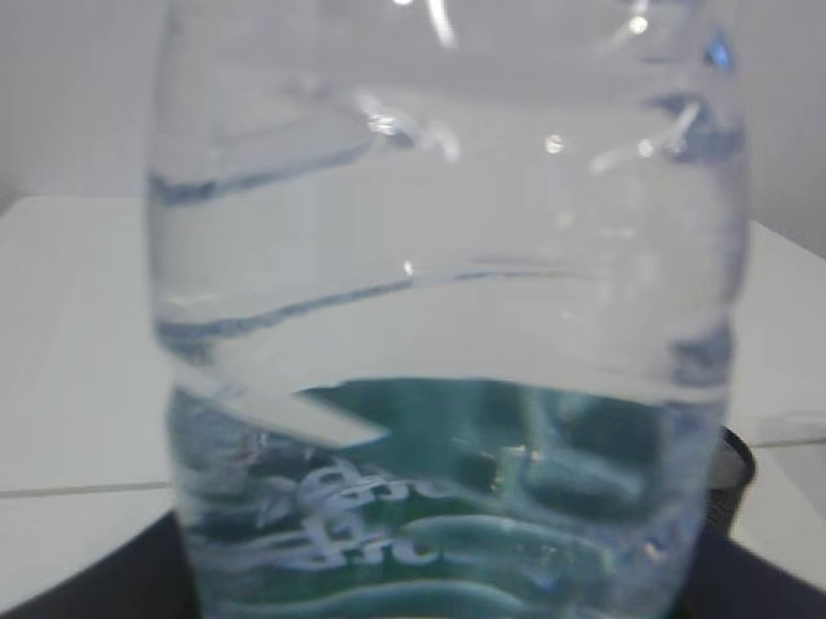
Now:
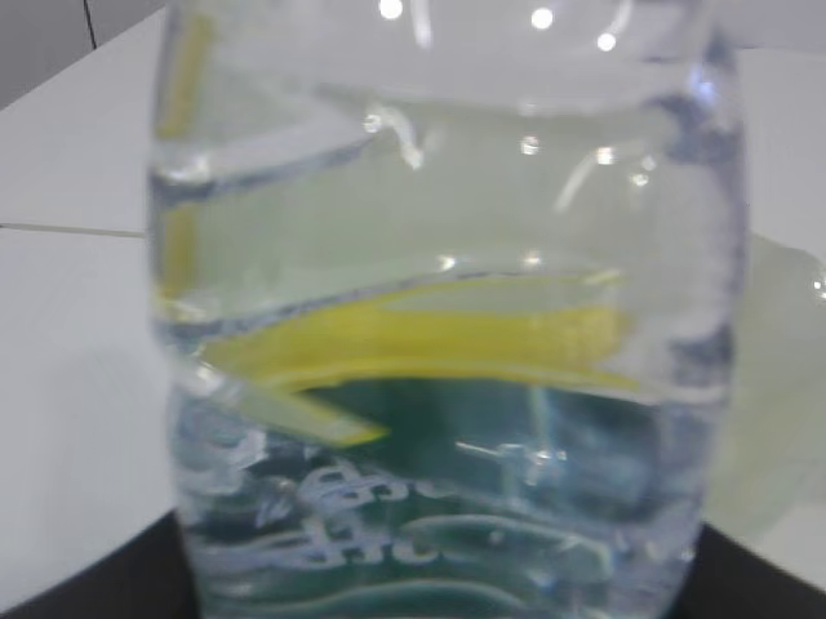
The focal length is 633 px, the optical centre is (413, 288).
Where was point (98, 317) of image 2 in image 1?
out of view
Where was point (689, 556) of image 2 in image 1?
on the gripper
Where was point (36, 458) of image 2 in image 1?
out of view
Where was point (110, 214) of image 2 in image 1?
out of view
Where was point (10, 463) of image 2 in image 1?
out of view
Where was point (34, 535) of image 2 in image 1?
out of view
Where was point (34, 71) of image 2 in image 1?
out of view
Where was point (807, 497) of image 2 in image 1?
out of view
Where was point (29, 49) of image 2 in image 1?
out of view
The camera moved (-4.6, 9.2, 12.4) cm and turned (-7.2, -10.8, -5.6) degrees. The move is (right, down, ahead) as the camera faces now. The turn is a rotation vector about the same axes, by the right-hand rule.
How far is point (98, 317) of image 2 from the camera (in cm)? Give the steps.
Same point in image 1: out of view, so can't triangulate
Depth by eye ~ 30.3 cm
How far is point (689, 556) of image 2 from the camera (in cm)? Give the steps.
Same point in image 1: it moves with the camera, so can't triangulate
Depth by eye ~ 7.4 cm
